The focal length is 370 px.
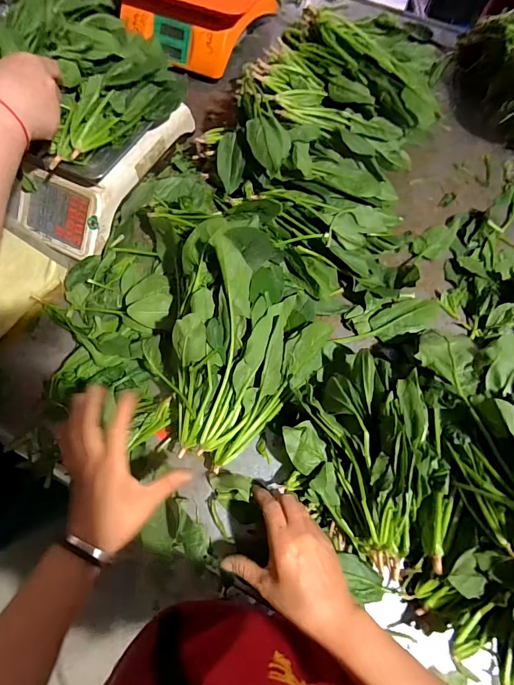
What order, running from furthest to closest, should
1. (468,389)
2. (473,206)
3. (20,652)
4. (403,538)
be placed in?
(473,206), (468,389), (403,538), (20,652)

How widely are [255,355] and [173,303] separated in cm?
14.0

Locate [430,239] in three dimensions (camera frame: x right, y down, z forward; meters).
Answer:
(0.277, -0.165, 0.617)

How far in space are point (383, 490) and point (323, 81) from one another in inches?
23.26

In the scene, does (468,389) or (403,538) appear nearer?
(403,538)

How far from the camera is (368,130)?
0.583 m

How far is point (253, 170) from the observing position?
0.570 meters

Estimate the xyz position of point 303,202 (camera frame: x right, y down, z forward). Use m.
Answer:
(0.067, -0.208, 0.560)

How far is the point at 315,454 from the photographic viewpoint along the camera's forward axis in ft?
1.398

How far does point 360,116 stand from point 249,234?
0.905ft

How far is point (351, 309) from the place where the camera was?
1.823 feet

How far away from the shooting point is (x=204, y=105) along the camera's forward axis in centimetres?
73.1

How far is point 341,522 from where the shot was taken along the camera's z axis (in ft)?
1.332

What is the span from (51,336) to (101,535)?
0.286 metres

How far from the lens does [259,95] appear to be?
552mm

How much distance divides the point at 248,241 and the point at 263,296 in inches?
3.16

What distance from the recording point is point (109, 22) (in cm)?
48.3

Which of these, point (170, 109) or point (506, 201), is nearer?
point (170, 109)

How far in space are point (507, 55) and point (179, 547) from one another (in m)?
0.960

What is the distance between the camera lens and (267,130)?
536 mm

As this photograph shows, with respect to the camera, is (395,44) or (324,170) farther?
(395,44)

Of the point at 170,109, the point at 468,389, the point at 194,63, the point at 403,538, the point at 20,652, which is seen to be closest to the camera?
the point at 20,652

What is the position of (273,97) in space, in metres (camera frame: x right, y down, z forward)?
(0.023, -0.358, 0.551)
